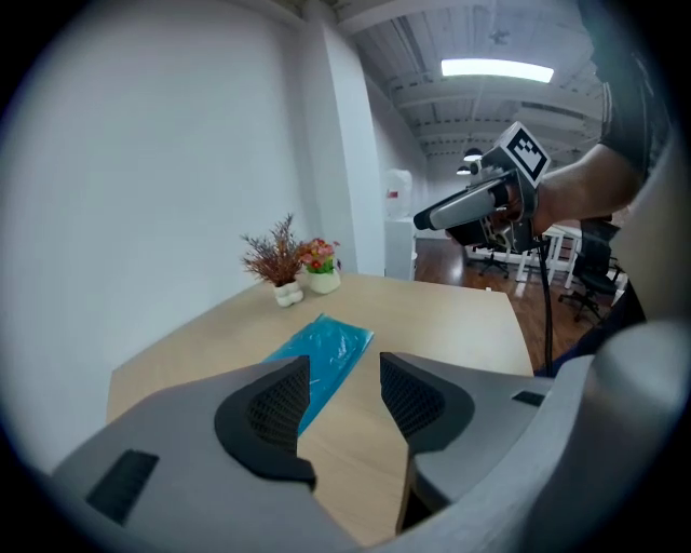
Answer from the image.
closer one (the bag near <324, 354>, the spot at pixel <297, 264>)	The bag near <324, 354>.
